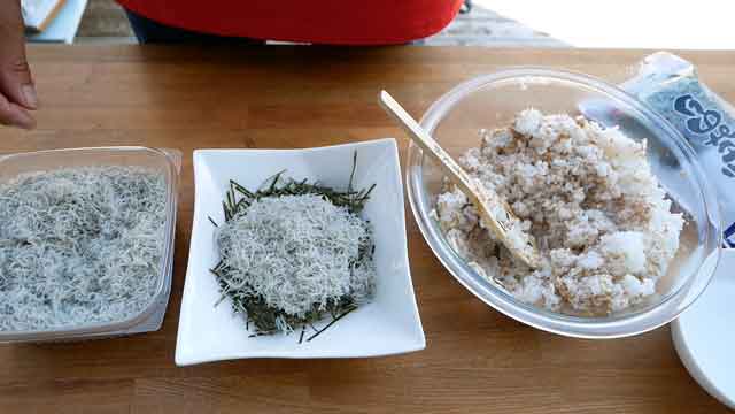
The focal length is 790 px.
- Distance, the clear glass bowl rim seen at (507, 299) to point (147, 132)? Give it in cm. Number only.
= 38.2
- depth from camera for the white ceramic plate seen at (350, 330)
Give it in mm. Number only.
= 610
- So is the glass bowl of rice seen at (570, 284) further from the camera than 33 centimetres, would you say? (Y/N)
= Y
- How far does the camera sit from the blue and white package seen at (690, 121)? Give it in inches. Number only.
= 29.3
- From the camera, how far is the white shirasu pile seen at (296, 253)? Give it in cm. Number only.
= 63.5
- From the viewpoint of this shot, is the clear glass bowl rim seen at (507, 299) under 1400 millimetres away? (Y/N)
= Y
